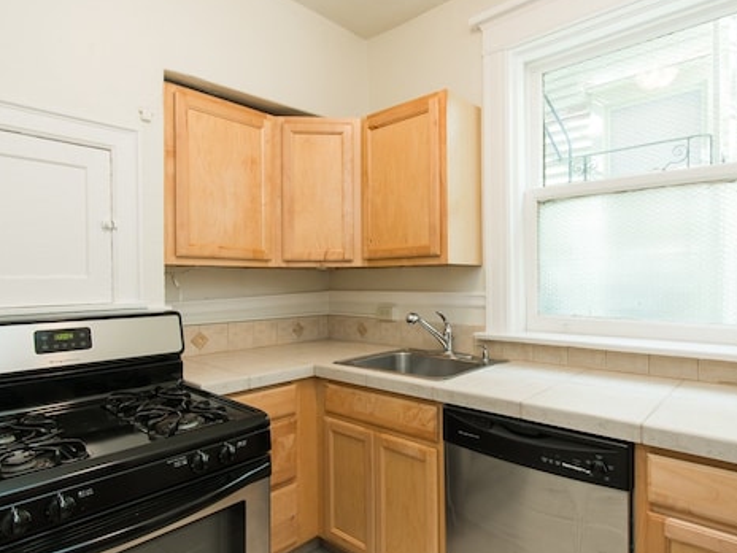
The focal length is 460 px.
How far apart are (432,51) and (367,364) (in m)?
1.63

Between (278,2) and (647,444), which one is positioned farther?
(278,2)

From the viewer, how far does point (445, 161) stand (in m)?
2.00

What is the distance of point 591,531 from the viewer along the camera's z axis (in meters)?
1.20

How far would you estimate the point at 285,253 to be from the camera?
2.24 meters

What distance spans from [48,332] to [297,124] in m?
1.36

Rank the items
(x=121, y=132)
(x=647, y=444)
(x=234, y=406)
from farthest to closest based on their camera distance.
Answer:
(x=121, y=132) → (x=234, y=406) → (x=647, y=444)

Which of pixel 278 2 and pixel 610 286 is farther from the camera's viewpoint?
pixel 278 2

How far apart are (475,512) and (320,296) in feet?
5.45

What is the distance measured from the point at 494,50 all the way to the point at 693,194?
106cm

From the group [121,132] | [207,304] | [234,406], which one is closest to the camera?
[234,406]

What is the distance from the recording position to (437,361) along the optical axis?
2.19 meters

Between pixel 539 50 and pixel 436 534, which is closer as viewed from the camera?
pixel 436 534

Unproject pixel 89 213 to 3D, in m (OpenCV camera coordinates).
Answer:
(-1.00, -0.22, 1.73)

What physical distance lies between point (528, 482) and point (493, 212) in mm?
1206

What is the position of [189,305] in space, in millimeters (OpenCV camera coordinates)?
(-828, 140, 2198)

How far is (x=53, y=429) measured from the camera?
1.33 metres

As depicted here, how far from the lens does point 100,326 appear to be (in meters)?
1.62

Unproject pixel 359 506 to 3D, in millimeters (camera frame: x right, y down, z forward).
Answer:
(-33, 926, 1834)

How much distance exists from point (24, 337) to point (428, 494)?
4.58 feet

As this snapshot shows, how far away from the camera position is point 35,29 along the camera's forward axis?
1617 millimetres

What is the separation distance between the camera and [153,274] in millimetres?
1871

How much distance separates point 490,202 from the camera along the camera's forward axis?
6.97 feet
